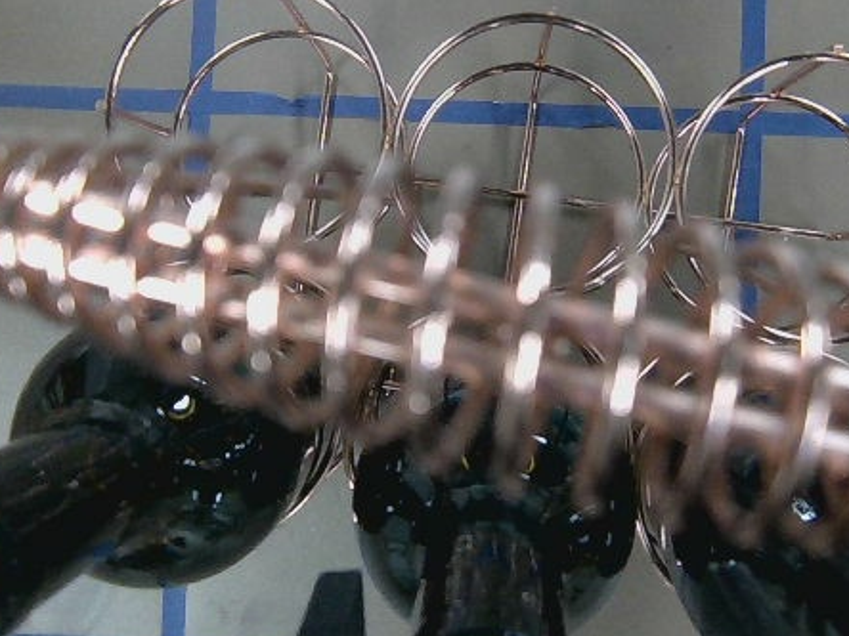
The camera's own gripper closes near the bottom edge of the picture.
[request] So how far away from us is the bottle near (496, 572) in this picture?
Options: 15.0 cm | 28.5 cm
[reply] 15.0 cm
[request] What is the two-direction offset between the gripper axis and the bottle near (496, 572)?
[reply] Left 0.7 cm, up 1.1 cm.
